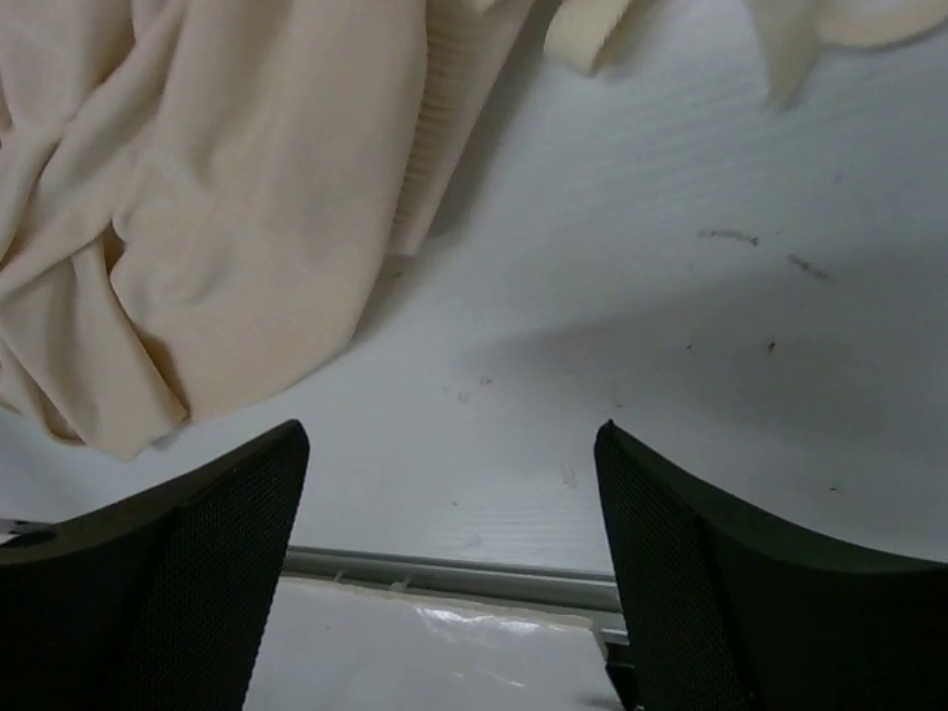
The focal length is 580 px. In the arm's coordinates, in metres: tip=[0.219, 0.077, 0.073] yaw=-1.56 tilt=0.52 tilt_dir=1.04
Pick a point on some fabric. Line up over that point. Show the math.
Fabric: at (205, 154)
Spot straight below the gripper: (540, 312)
Offset right in the image ≈ -0.116 m
Offset up in the image ≈ 0.043 m
Image right, in the arm's axes = (cos(yaw), sin(yaw)) = (cos(-1.56), sin(-1.56)) = (0.011, -1.000)
Image up, in the arm's axes = (-sin(yaw), cos(yaw)) = (1.000, 0.011)
Move = offset right · image right + offset up · image up = -0.116 · (0.011, -1.000) + 0.043 · (1.000, 0.011) = (0.042, 0.116) m
Goal = tip + move = (0.219, 0.077) + (0.042, 0.116) = (0.261, 0.193) m
Length of the move = √(0.042² + 0.116²) = 0.123 m
Lined up before the move (within 0.02 m)? 0.123 ≥ 0.02, so no
